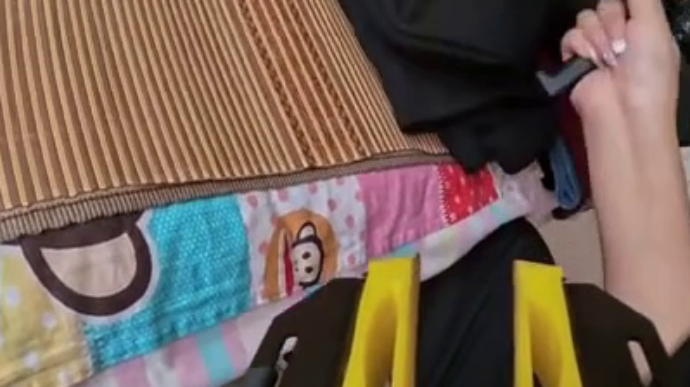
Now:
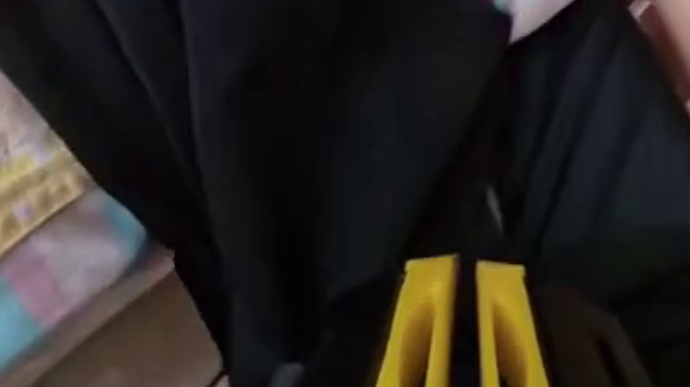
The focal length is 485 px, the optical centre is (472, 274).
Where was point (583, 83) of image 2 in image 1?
[473, 328]
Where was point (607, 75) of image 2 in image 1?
[497, 322]
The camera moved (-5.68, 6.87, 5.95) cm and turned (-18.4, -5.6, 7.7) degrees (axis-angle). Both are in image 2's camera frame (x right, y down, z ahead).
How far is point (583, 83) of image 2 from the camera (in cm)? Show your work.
Match in image 1: (473, 328)
Lens distortion: too large to triangulate
Depth ≈ 42.0 cm
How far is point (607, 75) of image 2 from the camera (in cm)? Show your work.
Match in image 1: (497, 322)
Lens distortion: too large to triangulate
Depth ≈ 41.8 cm
